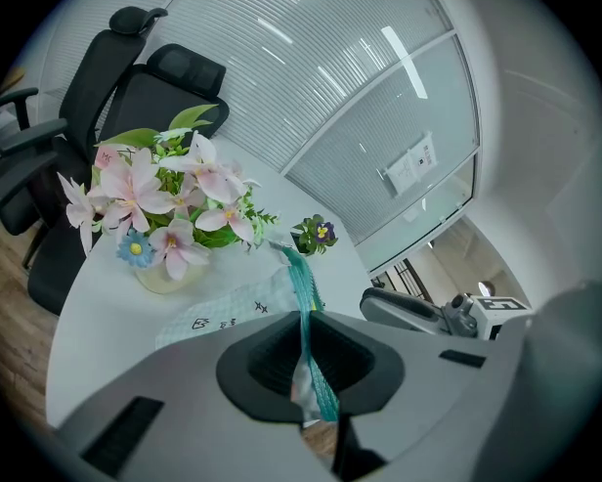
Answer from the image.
Which of the zipper strip located at (306,316) and the spot at pixel (408,270) is the camera farther from? The spot at pixel (408,270)
whether the spot at pixel (404,270) is farther from the viewer than the spot at pixel (214,187) Yes
Estimate how far from the lens the spot at pixel (287,231) is. Round it. ~50 cm
Figure out whether the spot at pixel (288,112) or the spot at pixel (334,221) is nearer the camera. The spot at pixel (288,112)
Not the pixel distance, the real one: how far is the spot at pixel (214,187) from the zipper strip located at (306,316)? Round it. ~12 cm
What is the distance between the camera and the spot at pixel (390,265)? Round it. ~205 cm
